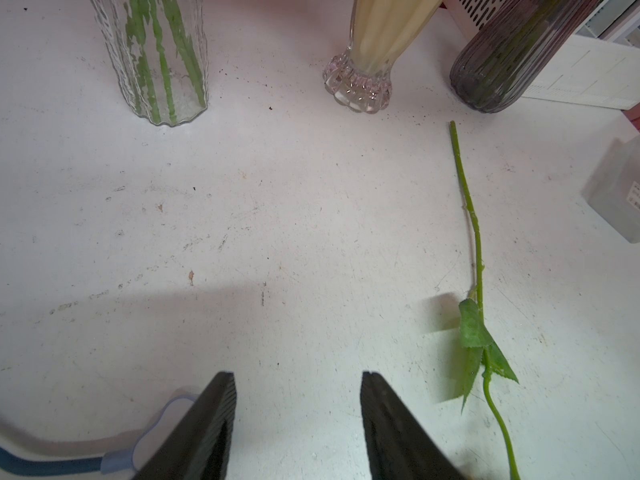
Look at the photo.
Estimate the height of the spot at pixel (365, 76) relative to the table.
It's 2.9 centimetres up.
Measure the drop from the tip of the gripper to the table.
The drop is 10.2 centimetres.
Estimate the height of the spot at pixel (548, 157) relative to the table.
Its height is 0.0 centimetres.
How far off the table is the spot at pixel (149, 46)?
Its height is 6.9 centimetres.
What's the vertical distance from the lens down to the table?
It's 20.7 centimetres up.
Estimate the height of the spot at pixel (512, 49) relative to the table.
It's 7.0 centimetres up.
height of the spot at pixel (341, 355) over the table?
It's 0.0 centimetres up.
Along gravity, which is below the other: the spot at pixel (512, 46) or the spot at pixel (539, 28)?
The spot at pixel (512, 46) is lower.
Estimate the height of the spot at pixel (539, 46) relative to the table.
Its height is 8.5 centimetres.
